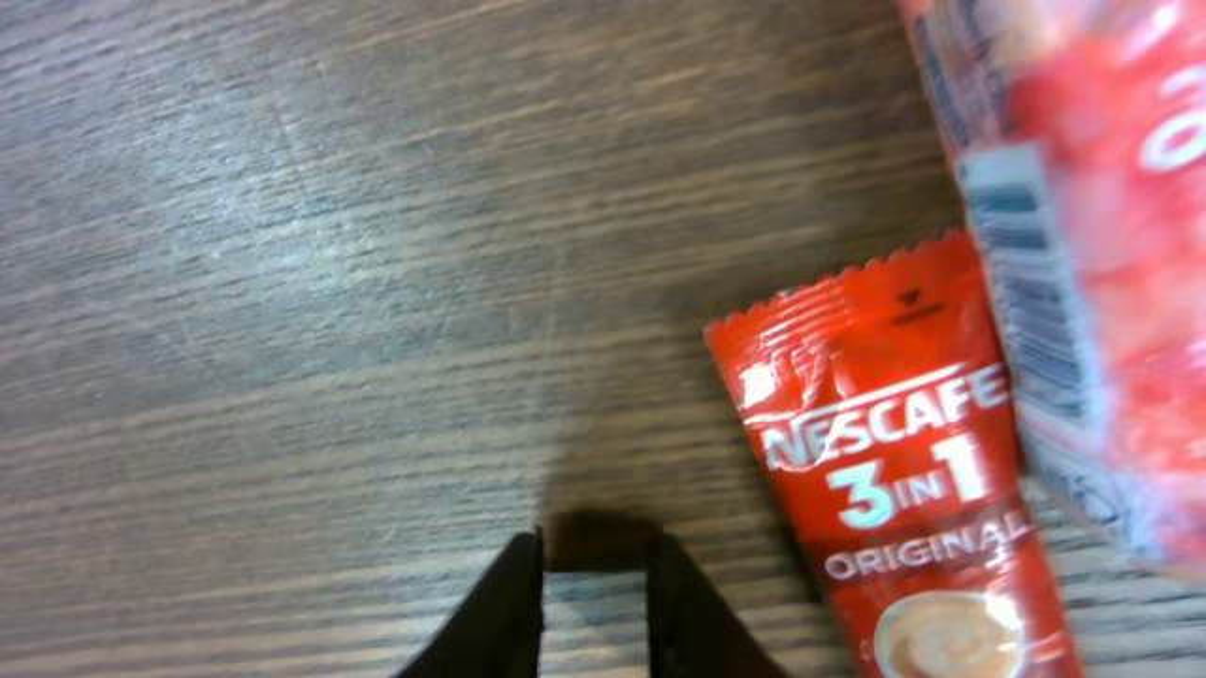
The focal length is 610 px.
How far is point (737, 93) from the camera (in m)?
0.08
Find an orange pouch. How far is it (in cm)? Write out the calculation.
Pixel: (863, 375)
Endpoints: (796, 529), (1016, 455)
Span in pixels = sqrt((1016 - 796)**2 + (529 - 455)**2) = 232 px
True span ~ 2.9 cm
Distance = focal length * true span / span in pixels = 610 * 2.9 / 232 = 7.6 cm
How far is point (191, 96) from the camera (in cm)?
9.3
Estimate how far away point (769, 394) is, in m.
0.08
